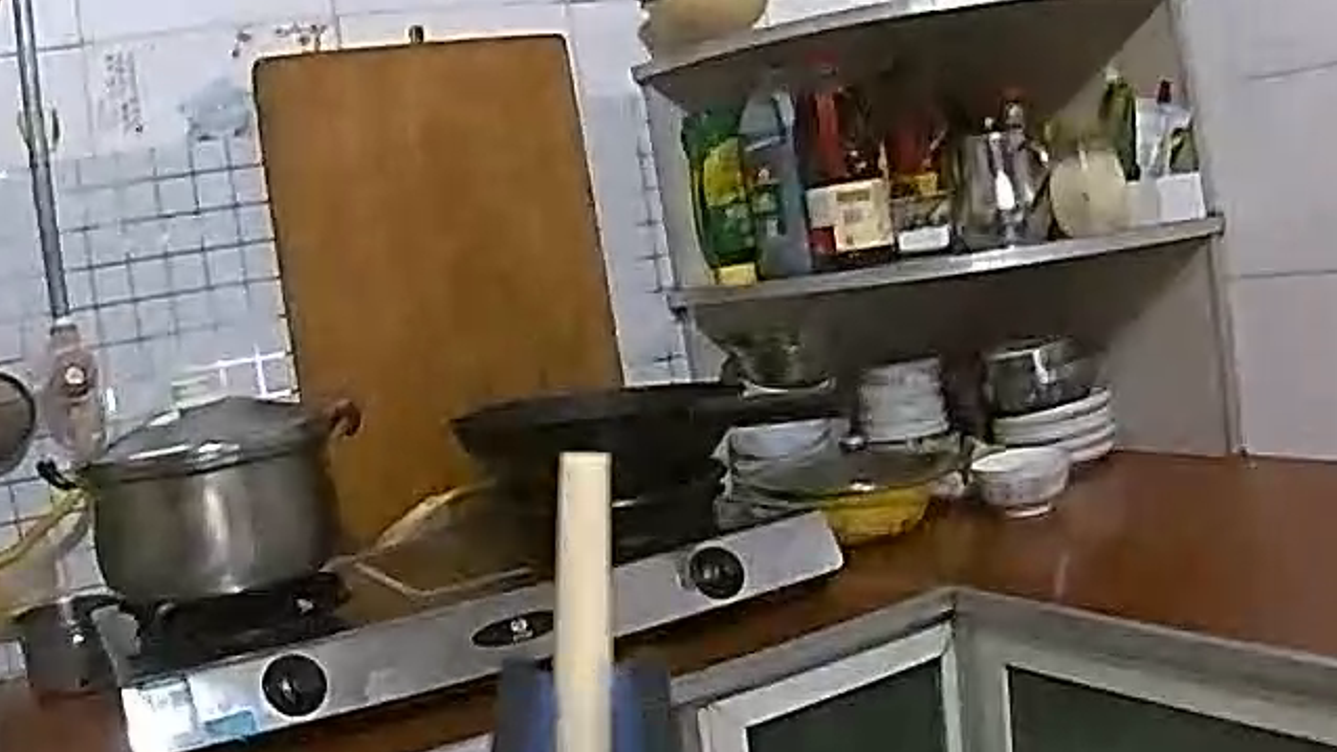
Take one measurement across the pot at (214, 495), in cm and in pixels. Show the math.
True size ≈ 17.8 cm
Edge pixels: (191, 408), (235, 595)
Size in the image = √((235 - 191)² + (595 - 408)²) = 192 px
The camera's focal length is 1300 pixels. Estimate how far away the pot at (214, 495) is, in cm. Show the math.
Distance from the camera = focal length · true size / size in the image = 1300 · 17.8 / 192 = 120.5 cm
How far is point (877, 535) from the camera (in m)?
1.453
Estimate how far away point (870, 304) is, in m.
1.838
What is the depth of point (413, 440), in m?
1.606
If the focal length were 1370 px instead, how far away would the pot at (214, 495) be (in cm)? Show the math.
Distance from the camera = focal length · true size / size in the image = 1370 · 17.8 / 192 = 127.0 cm
